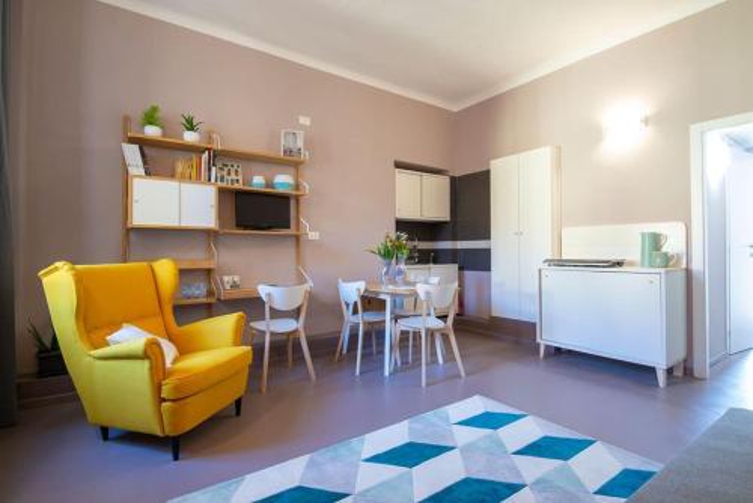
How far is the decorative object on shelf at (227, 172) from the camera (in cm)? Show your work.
Edge pixels: (215, 173), (242, 173)
Real size ≈ 25.3 cm
Size in the image = 242 - 215 = 27 px
Focal length ≈ 390 px
Distance from the camera = focal length · real size / size in the image = 390 · 25.3 / 27 = 365.4 cm
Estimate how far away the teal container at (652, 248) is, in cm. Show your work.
Edge pixels: (654, 231), (654, 267)
Real size ≈ 30.5 cm
Size in the image = 267 - 231 = 36 px
Distance from the camera = focal length · real size / size in the image = 390 · 30.5 / 36 = 330.4 cm
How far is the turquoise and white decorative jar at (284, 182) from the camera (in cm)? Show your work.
Edge pixels: (272, 182), (294, 182)
Real size ≈ 22.2 cm
Size in the image = 294 - 272 = 22 px
Distance from the camera = focal length · real size / size in the image = 390 · 22.2 / 22 = 393.5 cm
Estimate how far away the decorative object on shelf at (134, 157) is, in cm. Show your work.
Edge pixels: (130, 143), (137, 175)
Real size ≈ 26.8 cm
Size in the image = √((137 - 130)² + (175 - 143)²) = 33 px
Distance from the camera = focal length · real size / size in the image = 390 · 26.8 / 33 = 316.7 cm
